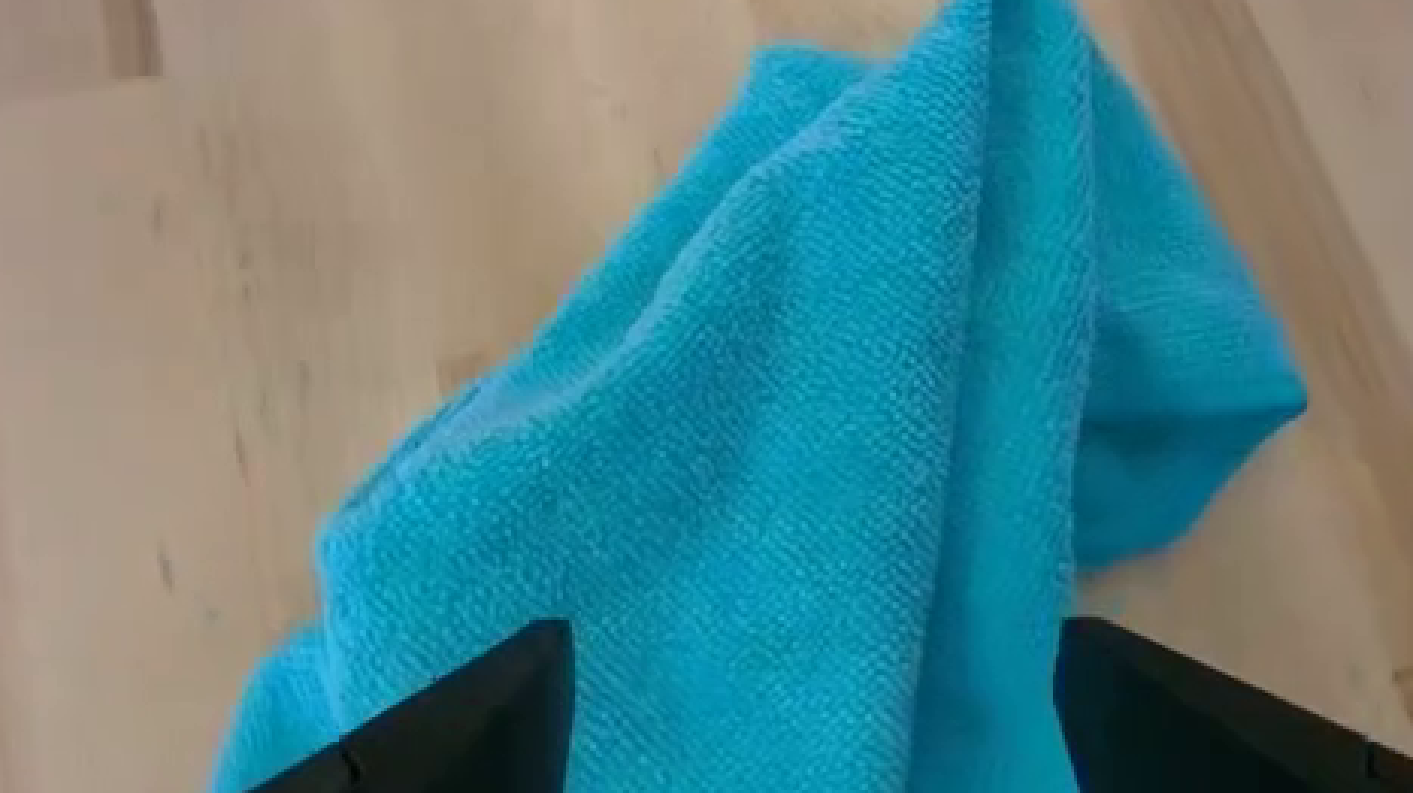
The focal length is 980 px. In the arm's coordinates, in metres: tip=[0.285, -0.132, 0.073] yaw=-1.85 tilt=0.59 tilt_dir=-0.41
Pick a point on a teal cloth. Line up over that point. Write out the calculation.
Teal cloth: at (818, 540)
Going straight down, the gripper lands at: (774, 675)
Gap right in the picture ≈ 0.007 m
Gap up in the picture ≈ 0.021 m
Picture right, in the arm's axes = (cos(yaw), sin(yaw)) = (cos(-1.85), sin(-1.85)) = (-0.276, -0.961)
Picture up, in the arm's axes = (-sin(yaw), cos(yaw)) = (0.961, -0.276)
Move = gap right × picture right + gap up × picture up = 0.007 × (-0.276, -0.961) + 0.021 × (0.961, -0.276) = (0.018, -0.013) m
New position = tip + move = (0.285, -0.132) + (0.018, -0.013) = (0.303, -0.145) m
Length of the move = √(0.018² + (-0.013)²) = 0.022 m
Lined up before the move (within 0.02 m)? 0.022 ≥ 0.02, so no
